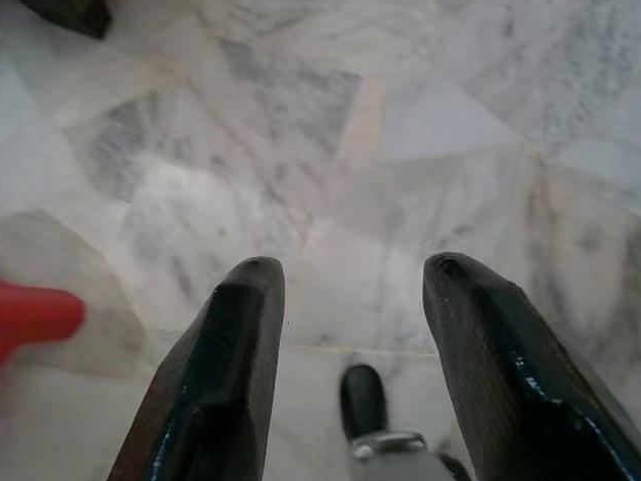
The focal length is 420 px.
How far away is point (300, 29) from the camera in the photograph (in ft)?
2.67

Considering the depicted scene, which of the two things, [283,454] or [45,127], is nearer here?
[283,454]

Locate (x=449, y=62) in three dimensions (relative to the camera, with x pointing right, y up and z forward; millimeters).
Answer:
(249, 345, 797)

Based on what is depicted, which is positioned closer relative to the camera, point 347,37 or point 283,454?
point 283,454

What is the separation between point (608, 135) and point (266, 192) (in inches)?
25.32

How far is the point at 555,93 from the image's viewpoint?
78.2 centimetres

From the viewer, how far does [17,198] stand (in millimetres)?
770

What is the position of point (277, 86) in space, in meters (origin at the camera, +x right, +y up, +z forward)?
(-0.081, 0.290, 0.780)

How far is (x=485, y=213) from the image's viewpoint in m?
0.71

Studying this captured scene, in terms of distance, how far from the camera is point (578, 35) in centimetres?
80.8

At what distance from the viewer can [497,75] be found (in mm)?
790

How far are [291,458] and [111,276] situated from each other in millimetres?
417

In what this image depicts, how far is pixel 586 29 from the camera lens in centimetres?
80.9

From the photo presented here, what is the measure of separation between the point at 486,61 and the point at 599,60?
0.22 m

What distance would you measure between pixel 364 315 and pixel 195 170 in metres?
0.39

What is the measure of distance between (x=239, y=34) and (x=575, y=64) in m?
0.66

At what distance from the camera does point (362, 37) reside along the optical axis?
2.657ft

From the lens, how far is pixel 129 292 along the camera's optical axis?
69.3 centimetres

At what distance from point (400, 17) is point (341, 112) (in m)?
0.25

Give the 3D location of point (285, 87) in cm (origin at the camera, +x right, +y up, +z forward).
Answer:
(-6.6, 28.7, 77.9)
